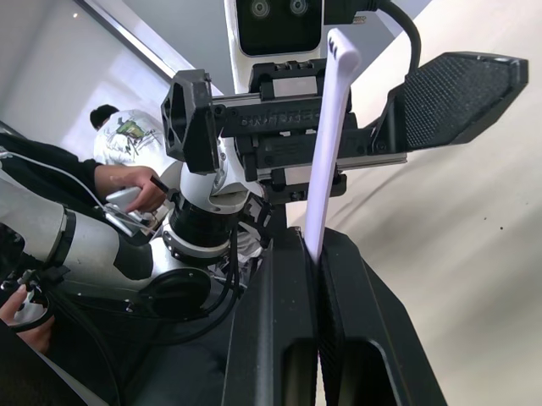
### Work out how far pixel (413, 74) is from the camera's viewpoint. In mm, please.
Close to 98 millimetres.

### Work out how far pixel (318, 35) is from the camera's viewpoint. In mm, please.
Close to 146 millimetres.

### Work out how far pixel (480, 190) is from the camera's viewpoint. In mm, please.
Close to 215 millimetres.

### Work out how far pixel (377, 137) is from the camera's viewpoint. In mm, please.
Close to 126 millimetres.

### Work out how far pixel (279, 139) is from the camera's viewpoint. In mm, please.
Close to 127 millimetres.

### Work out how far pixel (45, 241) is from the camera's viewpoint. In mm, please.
Close to 250 millimetres.

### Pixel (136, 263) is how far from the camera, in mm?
Pixel (136, 263) sits about 301 millimetres away.

